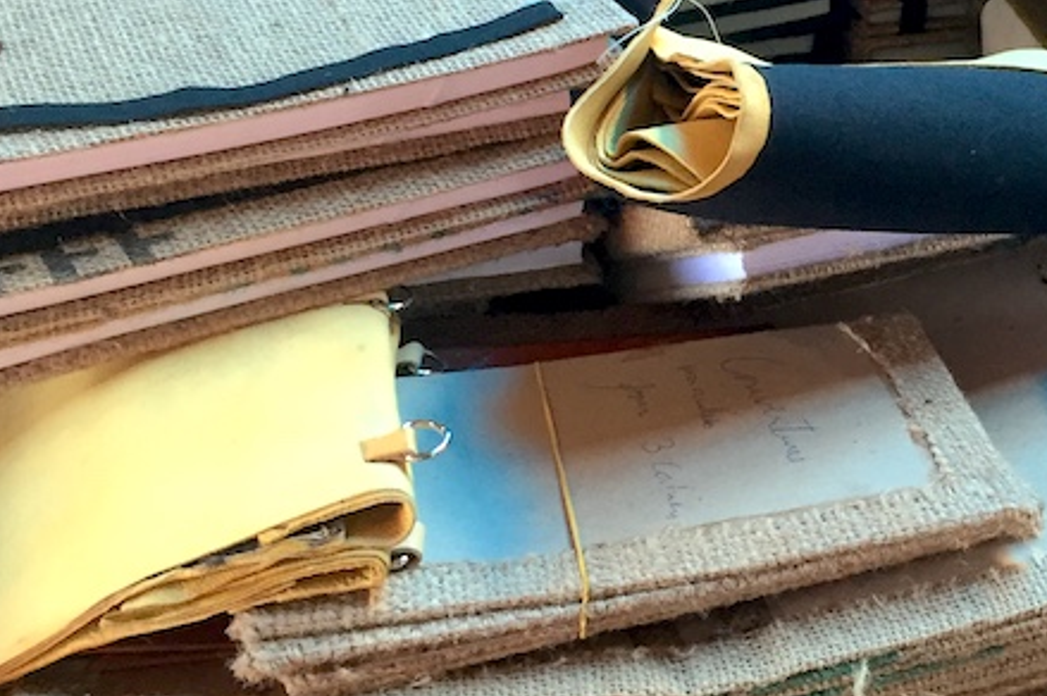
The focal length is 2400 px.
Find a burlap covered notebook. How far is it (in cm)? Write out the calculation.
Location: (661, 496)
Opposite edges: (239, 625), (969, 411)
Size in the image = sqrt((969 - 239)^2 + (625 - 411)^2) = 761 px
Physical size: about 20.7 cm
Depth = focal length * physical size / size in the image = 2400 * 20.7 / 761 = 65.3 cm
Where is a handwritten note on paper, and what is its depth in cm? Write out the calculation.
Location: (661, 442)
Opposite edges: (418, 470), (900, 408)
Size in the image = sqrt((900 - 418)^2 + (470 - 408)^2) = 486 px
Physical size: about 13.6 cm
Depth = focal length * physical size / size in the image = 2400 * 13.6 / 486 = 67.2 cm
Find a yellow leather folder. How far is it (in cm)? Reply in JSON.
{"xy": [96, 530], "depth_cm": 62.0}
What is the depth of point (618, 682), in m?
0.618
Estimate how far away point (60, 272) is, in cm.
64.2
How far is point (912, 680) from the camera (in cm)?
64.9
